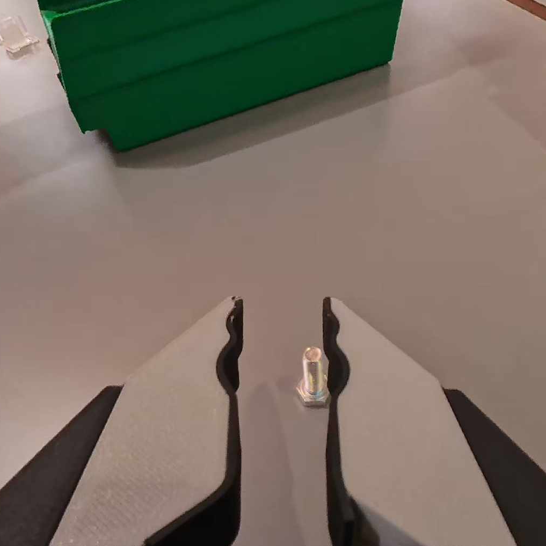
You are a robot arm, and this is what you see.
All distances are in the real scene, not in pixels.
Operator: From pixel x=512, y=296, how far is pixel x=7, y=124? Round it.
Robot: roughly 0.47 metres
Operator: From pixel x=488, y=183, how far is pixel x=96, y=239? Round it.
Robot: roughly 0.28 metres
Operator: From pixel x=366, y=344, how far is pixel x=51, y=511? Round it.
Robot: roughly 0.07 metres
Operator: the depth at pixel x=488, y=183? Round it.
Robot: 0.31 metres, roughly.
